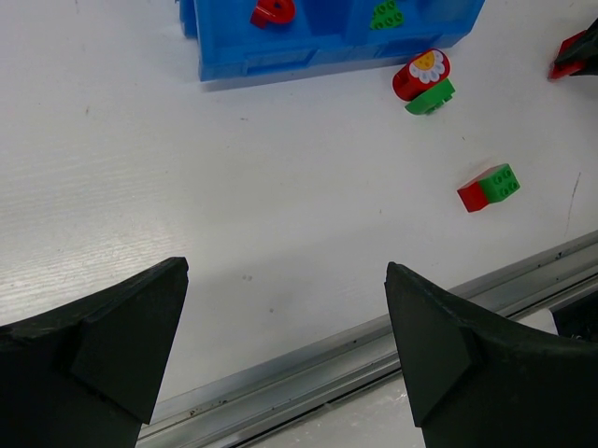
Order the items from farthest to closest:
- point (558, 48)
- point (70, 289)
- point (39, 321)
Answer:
point (558, 48)
point (70, 289)
point (39, 321)

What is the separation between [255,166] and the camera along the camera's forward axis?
0.370 metres

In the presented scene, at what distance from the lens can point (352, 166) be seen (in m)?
0.404

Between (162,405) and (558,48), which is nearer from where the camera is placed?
(162,405)

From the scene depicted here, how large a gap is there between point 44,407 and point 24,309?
291 millimetres

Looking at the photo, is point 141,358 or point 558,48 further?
point 558,48

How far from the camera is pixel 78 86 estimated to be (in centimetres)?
32.8

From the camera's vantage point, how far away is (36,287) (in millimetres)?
301

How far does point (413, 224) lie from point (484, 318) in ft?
1.136

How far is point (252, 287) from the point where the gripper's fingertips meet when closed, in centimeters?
21.5

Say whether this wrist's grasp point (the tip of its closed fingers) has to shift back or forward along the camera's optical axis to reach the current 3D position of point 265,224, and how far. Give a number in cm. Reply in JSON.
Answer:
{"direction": "forward", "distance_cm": 21.8}

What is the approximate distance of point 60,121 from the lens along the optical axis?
1.051 feet

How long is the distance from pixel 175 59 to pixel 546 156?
1.592 feet

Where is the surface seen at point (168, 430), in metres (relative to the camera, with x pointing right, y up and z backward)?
(-0.116, -0.180, -0.322)

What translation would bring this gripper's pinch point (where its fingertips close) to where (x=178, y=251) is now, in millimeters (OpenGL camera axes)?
(-105, -6, -190)

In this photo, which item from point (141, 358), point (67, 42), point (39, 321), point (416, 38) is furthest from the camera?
point (416, 38)

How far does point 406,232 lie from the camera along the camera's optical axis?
1.368 feet

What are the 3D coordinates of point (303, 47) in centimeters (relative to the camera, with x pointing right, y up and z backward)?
(0.4, 16.8, -34.1)

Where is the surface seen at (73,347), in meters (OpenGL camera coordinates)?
(-0.047, -0.025, -0.076)

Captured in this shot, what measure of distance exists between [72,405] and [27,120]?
12.91 inches

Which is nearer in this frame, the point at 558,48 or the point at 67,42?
the point at 67,42

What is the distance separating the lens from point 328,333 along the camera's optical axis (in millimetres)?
376

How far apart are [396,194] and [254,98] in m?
0.188

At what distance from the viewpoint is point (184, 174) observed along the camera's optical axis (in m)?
0.348

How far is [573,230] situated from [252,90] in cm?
46.5

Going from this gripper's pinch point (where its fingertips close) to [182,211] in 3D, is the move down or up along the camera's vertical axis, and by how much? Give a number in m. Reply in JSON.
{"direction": "up", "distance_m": 0.032}

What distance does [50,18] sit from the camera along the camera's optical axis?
1.073 ft
